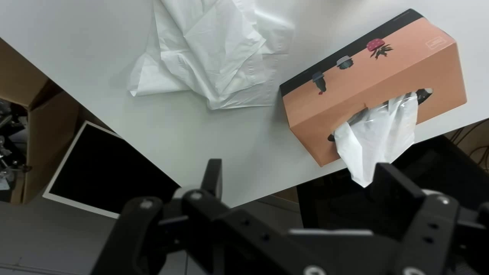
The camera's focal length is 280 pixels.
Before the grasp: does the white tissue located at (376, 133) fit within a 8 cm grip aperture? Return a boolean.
False
